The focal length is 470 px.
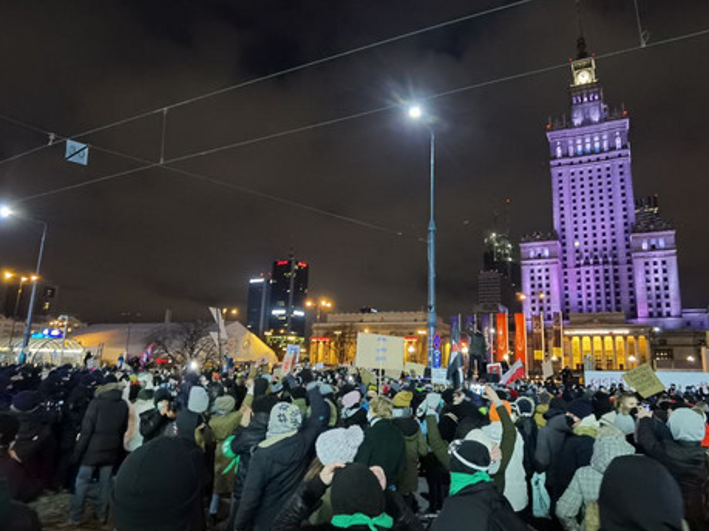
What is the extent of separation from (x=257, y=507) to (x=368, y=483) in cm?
240

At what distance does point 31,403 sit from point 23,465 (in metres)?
1.04

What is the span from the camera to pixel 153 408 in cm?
736

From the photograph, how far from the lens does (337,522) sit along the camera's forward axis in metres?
2.51

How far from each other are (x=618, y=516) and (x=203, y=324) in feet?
160

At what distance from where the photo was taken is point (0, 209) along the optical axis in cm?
1724

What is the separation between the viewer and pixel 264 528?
14.5ft

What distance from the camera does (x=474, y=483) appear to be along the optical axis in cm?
288

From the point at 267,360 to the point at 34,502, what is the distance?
3045cm

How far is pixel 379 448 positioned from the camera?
4737 millimetres

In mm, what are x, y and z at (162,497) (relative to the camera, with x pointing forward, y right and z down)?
(1888, -761, 930)

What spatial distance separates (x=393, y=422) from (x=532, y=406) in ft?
9.84

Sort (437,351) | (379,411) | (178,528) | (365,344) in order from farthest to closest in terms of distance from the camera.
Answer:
(437,351), (365,344), (379,411), (178,528)

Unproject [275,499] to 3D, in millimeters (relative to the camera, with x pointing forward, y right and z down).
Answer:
(4457, -741, 2228)

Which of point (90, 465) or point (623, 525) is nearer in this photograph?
point (623, 525)

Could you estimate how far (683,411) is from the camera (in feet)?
13.7

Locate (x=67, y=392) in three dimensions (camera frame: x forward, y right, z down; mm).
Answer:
(10738, -6448, 2880)

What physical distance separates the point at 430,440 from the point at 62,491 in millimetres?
6552

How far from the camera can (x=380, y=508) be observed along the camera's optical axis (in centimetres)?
249

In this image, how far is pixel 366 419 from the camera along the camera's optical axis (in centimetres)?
677

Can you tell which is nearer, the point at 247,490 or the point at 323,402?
the point at 247,490

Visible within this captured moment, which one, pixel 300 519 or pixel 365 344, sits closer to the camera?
pixel 300 519

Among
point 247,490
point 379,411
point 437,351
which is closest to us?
point 247,490
